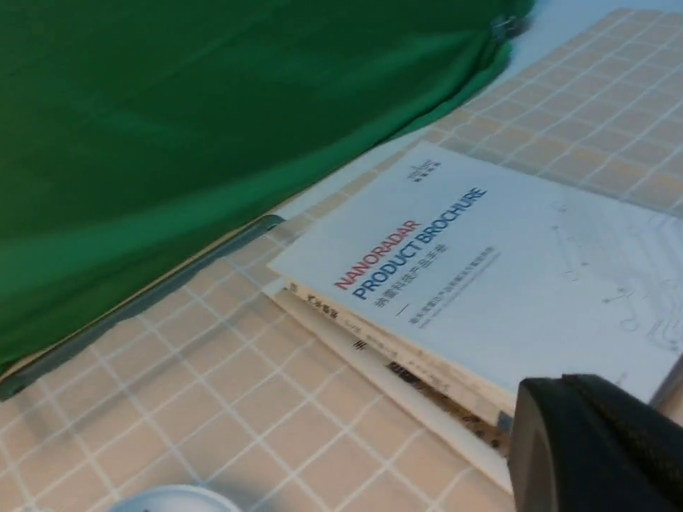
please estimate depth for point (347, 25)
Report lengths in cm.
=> Approx. 61.9 cm
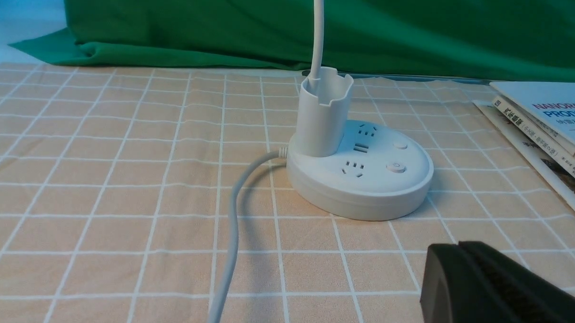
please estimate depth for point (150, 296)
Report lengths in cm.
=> Approx. 27.6 cm
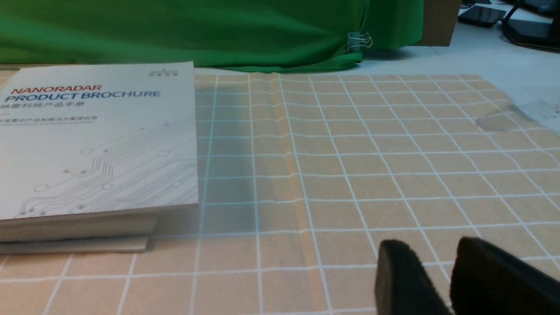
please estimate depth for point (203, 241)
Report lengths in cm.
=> Approx. 31.2 cm
